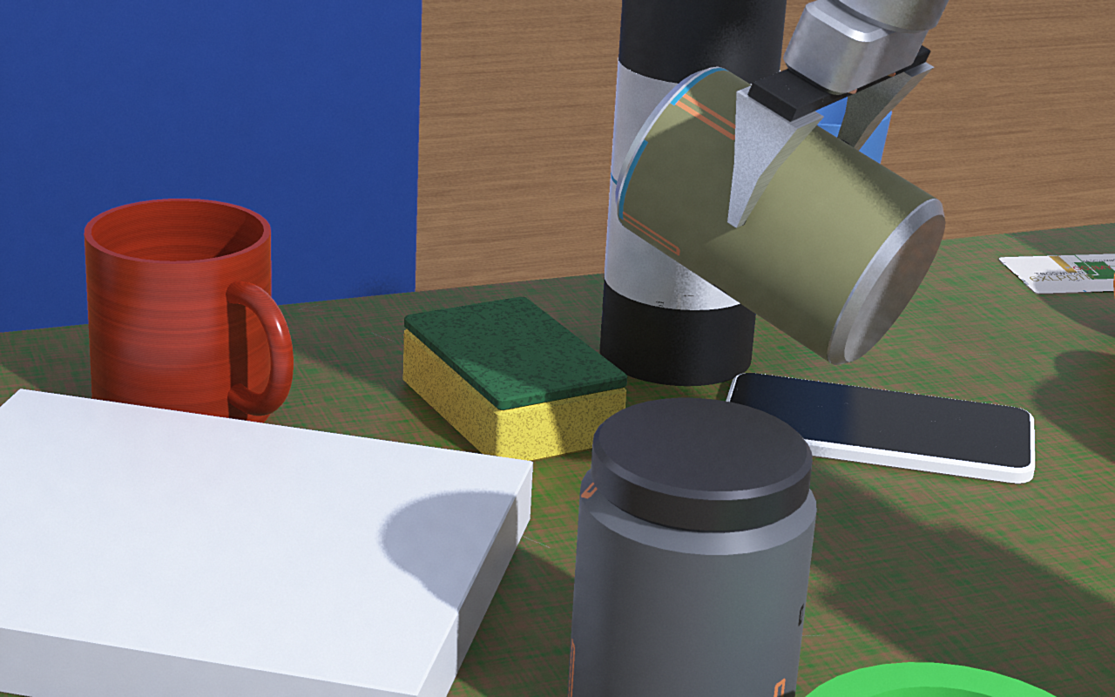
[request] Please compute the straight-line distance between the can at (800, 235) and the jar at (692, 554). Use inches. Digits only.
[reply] 6
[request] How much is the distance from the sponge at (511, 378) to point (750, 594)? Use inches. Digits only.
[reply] 10
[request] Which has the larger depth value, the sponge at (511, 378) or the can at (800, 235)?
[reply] sponge
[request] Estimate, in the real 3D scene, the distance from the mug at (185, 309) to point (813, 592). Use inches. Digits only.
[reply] 11
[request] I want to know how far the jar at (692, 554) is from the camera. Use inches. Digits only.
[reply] 25
